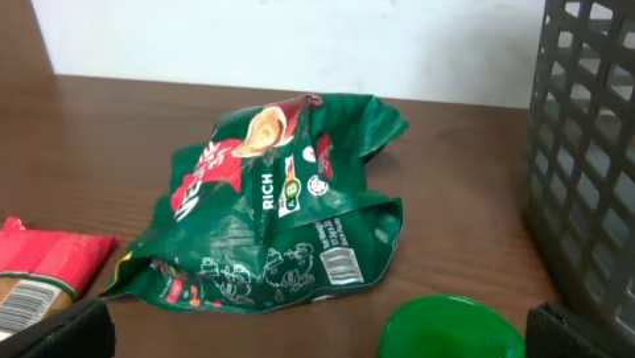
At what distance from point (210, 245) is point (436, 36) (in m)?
0.424

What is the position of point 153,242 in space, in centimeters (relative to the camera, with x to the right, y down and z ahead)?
(-10.7, 4.1, 28.1)

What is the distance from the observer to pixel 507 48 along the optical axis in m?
0.545

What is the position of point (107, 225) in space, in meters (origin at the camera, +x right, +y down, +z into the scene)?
(-0.187, 0.041, 0.381)

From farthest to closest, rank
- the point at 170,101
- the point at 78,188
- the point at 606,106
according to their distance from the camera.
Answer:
the point at 170,101, the point at 78,188, the point at 606,106

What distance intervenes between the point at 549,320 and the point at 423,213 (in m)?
0.317

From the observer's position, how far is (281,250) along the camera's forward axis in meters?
0.269

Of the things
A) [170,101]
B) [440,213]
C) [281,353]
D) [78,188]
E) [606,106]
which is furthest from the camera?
[170,101]

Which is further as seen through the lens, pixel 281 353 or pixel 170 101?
pixel 170 101

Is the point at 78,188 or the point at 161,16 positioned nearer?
the point at 78,188

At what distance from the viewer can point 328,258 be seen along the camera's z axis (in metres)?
0.279

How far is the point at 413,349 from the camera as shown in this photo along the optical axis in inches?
7.37

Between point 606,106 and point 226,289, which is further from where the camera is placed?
point 226,289

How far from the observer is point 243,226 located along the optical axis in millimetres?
276

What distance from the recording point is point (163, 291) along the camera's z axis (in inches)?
11.72

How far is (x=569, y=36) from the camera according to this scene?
29.3 centimetres

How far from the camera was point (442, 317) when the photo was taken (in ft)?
0.652

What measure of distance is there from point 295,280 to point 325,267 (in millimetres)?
22

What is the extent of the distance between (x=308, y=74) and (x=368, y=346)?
429 millimetres

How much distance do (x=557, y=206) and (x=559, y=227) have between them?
0.015 m

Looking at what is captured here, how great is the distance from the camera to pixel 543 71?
0.318 m

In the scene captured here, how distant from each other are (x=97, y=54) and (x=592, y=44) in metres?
0.669

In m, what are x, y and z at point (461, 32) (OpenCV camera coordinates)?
(0.184, -0.188, 0.545)
